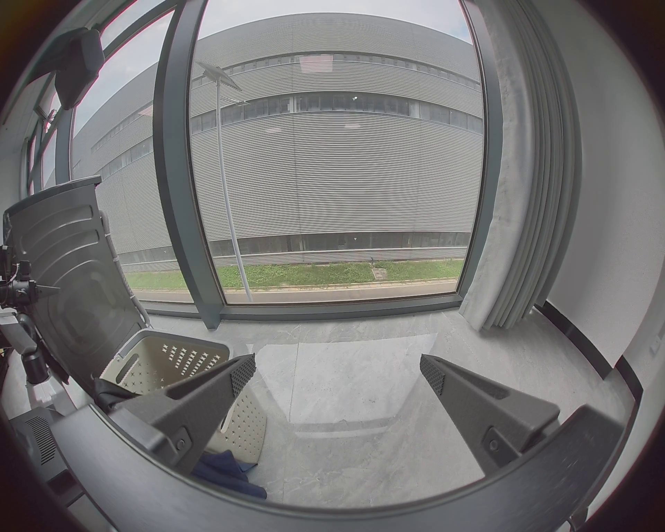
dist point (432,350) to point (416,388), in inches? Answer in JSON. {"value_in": 8.4}
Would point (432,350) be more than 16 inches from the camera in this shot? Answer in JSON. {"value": true}
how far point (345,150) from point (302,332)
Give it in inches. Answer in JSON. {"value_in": 33.3}
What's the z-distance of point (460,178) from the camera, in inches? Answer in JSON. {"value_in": 28.2}
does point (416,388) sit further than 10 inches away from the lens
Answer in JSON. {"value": true}
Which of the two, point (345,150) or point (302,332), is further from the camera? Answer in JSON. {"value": "point (302,332)"}
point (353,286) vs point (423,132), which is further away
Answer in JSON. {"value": "point (353,286)"}
